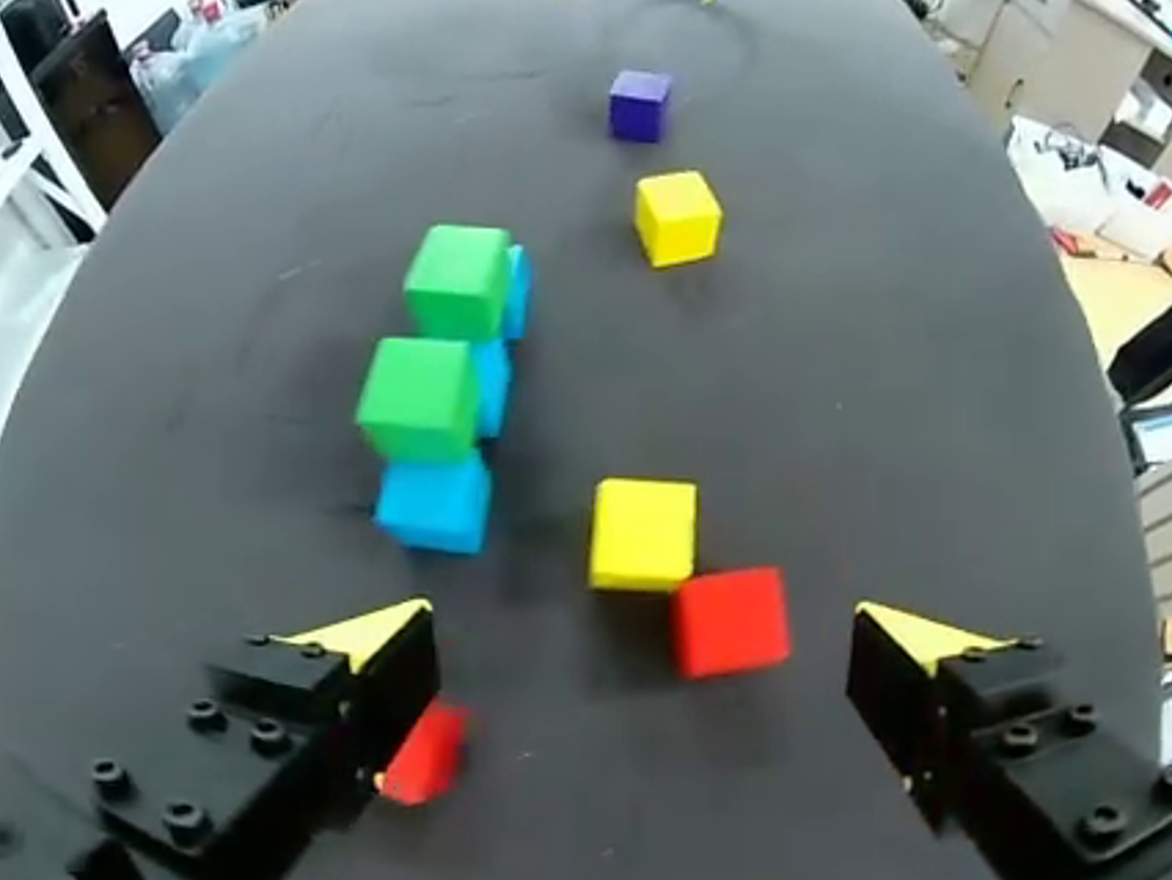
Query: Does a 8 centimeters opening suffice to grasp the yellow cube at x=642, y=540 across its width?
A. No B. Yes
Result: B.
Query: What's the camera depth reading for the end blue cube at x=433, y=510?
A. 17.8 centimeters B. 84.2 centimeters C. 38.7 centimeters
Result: A.
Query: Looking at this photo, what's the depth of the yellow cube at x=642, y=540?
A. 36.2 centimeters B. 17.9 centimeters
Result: B.
